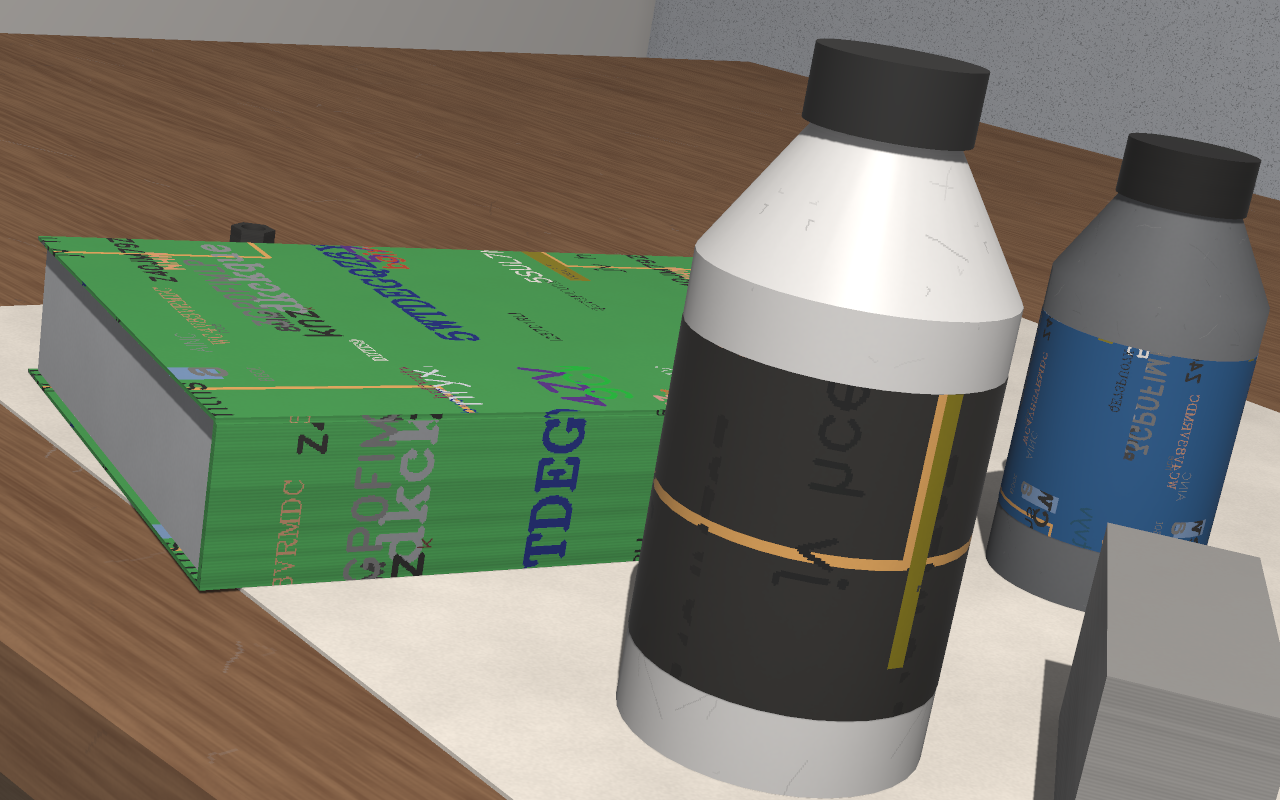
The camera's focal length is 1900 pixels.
1. Estimate the distance from the camera to the book at [365, 401]. In cm, please. A rough figure will do. Number only.
39
2. Depth to the bottle at [1135, 369], please. In cm, please. A rough figure will do. Number only.
43
3. Any idea how far the bottle at [1135, 369] is from the nut at [252, 233], in cm? A rough figure will do. Number only.
33
4. Which is farther away in this picture, the nut at [252, 233] or pixel [767, 489]?
nut at [252, 233]
5. Of pixel [1219, 752] and pixel [763, 154], which one is farther from the camera?
pixel [763, 154]
6. Can you tell how far pixel [273, 456] is from the camera, in cm? A rough figure will do. Number only.
37
